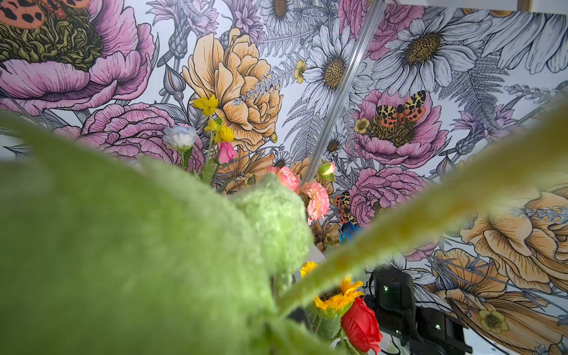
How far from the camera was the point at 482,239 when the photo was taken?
579 mm

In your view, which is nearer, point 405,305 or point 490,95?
point 405,305

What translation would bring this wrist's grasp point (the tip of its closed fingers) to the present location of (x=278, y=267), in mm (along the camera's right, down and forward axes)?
(0, -12, -9)

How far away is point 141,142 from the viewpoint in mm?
492

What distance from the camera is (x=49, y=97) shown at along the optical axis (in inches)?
14.34

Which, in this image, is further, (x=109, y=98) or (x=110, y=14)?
(x=109, y=98)

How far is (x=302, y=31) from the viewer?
61.2 centimetres

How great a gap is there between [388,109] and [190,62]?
67.2cm

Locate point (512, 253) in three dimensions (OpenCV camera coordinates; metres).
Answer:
(0.636, 0.206, 0.539)

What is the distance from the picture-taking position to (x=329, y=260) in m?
0.076

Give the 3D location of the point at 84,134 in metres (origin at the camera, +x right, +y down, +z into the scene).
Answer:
(-0.408, -0.074, 0.419)

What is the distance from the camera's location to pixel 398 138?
72.3 centimetres

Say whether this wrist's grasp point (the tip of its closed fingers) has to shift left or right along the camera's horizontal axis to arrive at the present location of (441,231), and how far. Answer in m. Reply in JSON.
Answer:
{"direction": "right", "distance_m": 0.048}

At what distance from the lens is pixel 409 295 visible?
0.390m

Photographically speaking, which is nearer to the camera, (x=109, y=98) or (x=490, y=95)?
(x=109, y=98)

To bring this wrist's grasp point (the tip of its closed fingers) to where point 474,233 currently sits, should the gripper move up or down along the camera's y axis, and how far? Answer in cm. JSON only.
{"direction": "down", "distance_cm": 12.2}

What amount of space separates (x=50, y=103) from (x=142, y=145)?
6.51 inches

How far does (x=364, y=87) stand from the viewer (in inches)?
31.05

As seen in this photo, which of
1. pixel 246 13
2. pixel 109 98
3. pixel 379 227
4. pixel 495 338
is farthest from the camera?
pixel 495 338

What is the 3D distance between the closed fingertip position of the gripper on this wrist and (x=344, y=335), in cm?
30.2

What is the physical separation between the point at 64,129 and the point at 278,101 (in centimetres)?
53.8

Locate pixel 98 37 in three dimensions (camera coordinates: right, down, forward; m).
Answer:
(-0.330, -0.231, 0.365)

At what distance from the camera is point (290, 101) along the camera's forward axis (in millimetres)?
725

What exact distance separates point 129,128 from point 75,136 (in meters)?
0.095

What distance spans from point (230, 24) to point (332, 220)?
2.710 feet

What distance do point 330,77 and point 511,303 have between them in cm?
84.9

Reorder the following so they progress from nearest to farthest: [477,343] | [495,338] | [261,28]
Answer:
[477,343]
[261,28]
[495,338]
